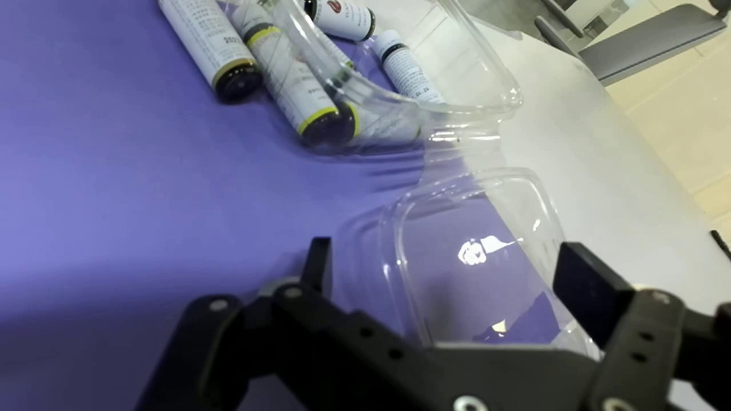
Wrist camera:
Operator: Please compare the spot at pixel (370, 306) and the lid at (445, 285) and say which is nearer to the camera. Answer in a sentence.
Robot: It's the spot at pixel (370, 306).
Operator: From where this photo was taken, how far away is the spot at pixel (659, 105)? Tell me briefly.
Robot: Roughly 361.0 cm from the viewpoint.
Operator: Given the spot at pixel (484, 226) and the spot at pixel (139, 339), return the one closer to the camera. Answer in a sentence.
Robot: The spot at pixel (139, 339) is closest.
Operator: What's the spatial distance between the spot at pixel (659, 105) and the spot at pixel (7, 155)? Tell me briefly.
Robot: ~444.2 cm
Operator: From this vantage point, how far off is the spot at pixel (689, 106)? Tell me briefly.
Robot: Looks like 347.6 cm.
